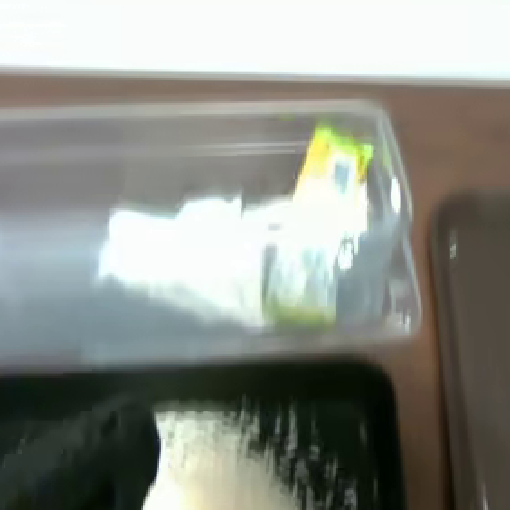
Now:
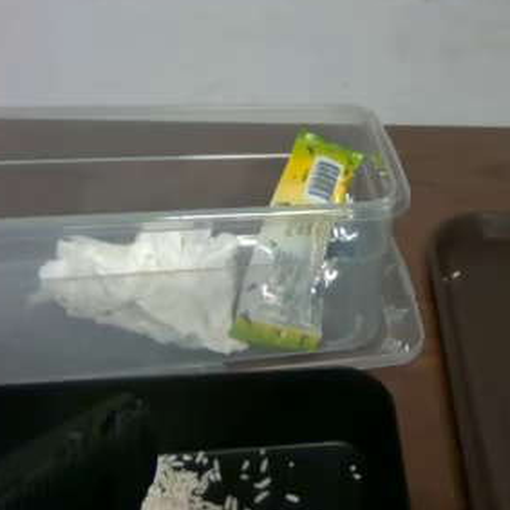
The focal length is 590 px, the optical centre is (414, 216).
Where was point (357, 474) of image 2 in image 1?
[364, 433]
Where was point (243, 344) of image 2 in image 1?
[272, 320]
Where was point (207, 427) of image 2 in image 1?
[246, 394]
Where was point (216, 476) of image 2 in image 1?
[256, 429]
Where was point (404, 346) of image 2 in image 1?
[405, 318]
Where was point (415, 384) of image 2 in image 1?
[411, 351]
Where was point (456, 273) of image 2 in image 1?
[454, 247]
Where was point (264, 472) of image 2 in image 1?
[293, 428]
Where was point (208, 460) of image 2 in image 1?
[250, 416]
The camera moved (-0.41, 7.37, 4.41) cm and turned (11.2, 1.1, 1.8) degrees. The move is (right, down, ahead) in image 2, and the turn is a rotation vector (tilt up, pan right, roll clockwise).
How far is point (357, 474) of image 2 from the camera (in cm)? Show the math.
In image 1: (364, 433)
Lens distortion: small
With the camera's turn undone = (364, 433) rotated by (-11.2, -1.1, -1.8) degrees = (356, 578)
Parallax in y = 578 - 474 = 104 px
Pixels from centre = 578 - 216 = 362 px
Depth = (focal length × move down - pixels from centre × move ahead) / parallax = (590 × 7.37 - 362 × 4.41) / 104 = (4348.3 - 1596.42) / 104 = 2751.88 / 104 = 26.5 cm
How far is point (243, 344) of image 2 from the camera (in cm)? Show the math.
In image 1: (272, 320)
Lens distortion: small
With the camera's turn undone = (272, 320) rotated by (-11.2, -1.1, -1.8) degrees = (257, 451)
Parallax in y = 451 - 344 = 107 px
Pixels from centre = 451 - 216 = 235 px
Depth = (focal length × move down - pixels from centre × move ahead) / parallax = (590 × 7.37 - 235 × 4.41) / 107 = (4348.3 - 1036.35) / 107 = 3311.95 / 107 = 31.0 cm
